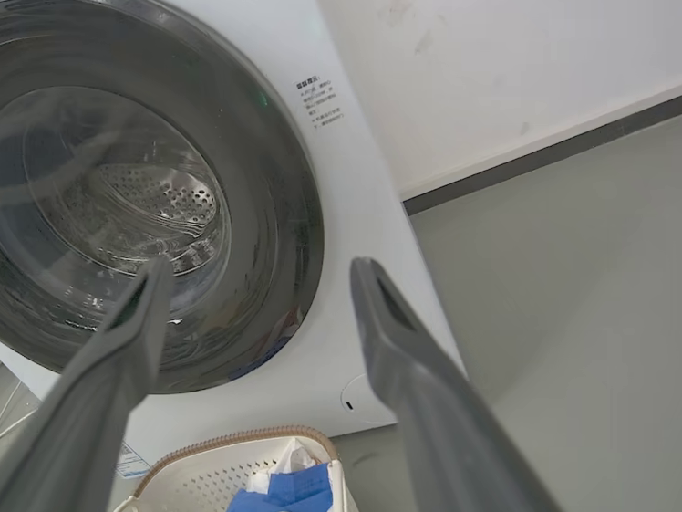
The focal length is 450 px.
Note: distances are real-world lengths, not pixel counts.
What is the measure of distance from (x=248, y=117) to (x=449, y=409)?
0.344 metres

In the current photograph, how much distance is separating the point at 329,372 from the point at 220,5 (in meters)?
0.451

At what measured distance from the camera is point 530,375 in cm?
70.5

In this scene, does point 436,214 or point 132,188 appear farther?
point 436,214

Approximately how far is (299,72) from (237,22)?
6.8 centimetres

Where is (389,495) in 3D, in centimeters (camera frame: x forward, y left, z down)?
(63.0, -6.3, 32.1)

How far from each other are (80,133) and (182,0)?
0.185m

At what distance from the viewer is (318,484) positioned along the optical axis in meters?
0.546

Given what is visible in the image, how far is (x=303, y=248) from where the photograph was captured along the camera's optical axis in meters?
0.446

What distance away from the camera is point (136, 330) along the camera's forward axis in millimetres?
81

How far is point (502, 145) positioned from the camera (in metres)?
1.084

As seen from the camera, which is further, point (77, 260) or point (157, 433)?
point (157, 433)

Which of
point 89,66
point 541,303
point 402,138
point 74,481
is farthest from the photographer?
point 402,138

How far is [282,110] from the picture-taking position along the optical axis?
37.9 cm

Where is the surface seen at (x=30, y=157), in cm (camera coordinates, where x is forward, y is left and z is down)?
(45.0, 34.9, -11.2)

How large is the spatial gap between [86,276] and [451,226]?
0.777m

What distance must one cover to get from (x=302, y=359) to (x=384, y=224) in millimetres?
219

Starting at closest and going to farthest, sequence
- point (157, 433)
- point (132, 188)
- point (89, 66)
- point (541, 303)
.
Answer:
point (89, 66) < point (132, 188) < point (157, 433) < point (541, 303)

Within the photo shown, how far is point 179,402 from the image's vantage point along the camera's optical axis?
635 mm

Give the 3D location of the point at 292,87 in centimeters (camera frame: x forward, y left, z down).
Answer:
(40.6, 4.5, -15.4)

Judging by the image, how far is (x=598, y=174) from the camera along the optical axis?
101.3 cm

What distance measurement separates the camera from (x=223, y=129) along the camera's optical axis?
1.269ft

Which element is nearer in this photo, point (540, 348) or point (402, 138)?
point (540, 348)
